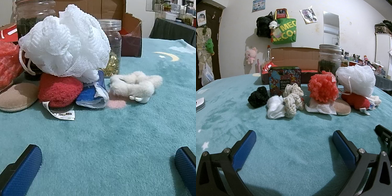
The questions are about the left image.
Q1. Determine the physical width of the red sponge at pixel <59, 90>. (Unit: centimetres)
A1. 2.8cm

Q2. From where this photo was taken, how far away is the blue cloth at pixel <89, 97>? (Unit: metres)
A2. 0.154m

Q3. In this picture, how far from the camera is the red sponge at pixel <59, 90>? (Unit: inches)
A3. 5.5in

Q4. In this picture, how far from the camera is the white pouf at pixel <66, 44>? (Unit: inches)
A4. 5.0in

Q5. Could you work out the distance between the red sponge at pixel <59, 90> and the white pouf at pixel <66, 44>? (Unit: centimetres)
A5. 4.1cm

